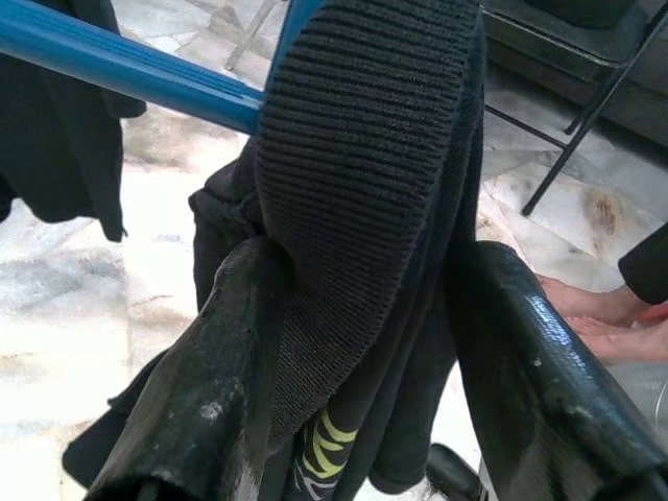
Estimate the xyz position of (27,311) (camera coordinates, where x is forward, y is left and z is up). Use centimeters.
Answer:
(80.6, 59.5, -11.5)

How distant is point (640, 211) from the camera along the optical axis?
1.149 meters

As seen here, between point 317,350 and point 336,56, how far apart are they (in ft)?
0.198

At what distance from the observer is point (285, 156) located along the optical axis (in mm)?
72

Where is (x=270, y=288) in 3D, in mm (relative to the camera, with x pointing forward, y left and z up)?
(74, 11, -6)

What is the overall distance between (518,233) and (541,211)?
0.368ft

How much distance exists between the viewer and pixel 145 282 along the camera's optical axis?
2.808 feet

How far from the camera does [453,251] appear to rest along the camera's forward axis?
0.090 metres

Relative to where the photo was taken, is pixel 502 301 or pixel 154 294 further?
pixel 154 294

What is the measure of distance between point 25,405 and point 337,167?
0.891 m

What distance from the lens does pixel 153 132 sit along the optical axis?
1069 mm

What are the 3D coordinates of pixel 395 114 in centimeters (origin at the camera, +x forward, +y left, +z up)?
(6.7, -1.0, 2.2)

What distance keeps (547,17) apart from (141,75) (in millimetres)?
994

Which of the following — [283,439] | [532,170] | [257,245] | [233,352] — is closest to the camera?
[233,352]

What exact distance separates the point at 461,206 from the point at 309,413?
0.063m

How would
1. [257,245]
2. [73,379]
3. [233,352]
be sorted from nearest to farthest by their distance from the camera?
1. [233,352]
2. [257,245]
3. [73,379]

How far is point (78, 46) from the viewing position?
8.6 centimetres

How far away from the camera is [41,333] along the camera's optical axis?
0.787 metres

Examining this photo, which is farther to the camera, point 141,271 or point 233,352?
point 141,271

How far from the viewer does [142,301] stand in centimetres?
83.4

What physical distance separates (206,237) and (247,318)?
2.49 inches

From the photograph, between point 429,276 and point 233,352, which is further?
point 429,276

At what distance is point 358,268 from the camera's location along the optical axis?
0.080 metres
